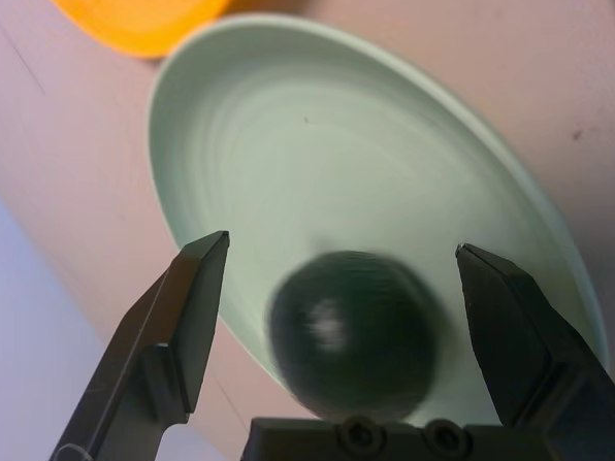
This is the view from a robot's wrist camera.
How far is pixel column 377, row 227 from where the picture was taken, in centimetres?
Roughly 14 centimetres.
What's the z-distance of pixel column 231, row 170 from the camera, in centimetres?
Roughly 18 centimetres.
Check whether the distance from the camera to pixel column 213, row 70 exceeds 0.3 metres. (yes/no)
No.
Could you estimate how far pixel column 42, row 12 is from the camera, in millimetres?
Roughly 223 millimetres.
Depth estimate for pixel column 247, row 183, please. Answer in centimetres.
Roughly 18 centimetres.
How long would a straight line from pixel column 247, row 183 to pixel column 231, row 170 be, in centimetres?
Roughly 1 centimetre.
